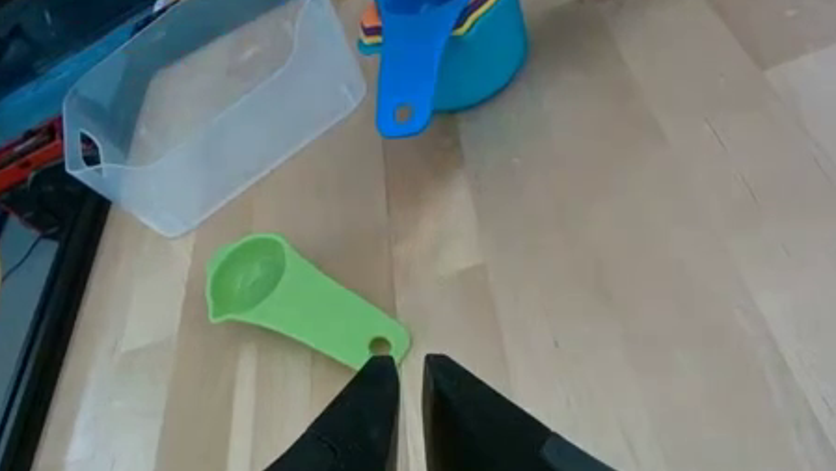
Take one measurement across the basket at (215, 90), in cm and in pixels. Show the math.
Real size: about 18.9 cm
Opposite edges: (86, 185), (332, 4)
Size in pixels = sqrt((332 - 86)^2 + (185 - 4)^2) = 305 px
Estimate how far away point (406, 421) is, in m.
0.258
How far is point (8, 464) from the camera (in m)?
0.349
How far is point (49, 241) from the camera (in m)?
2.338
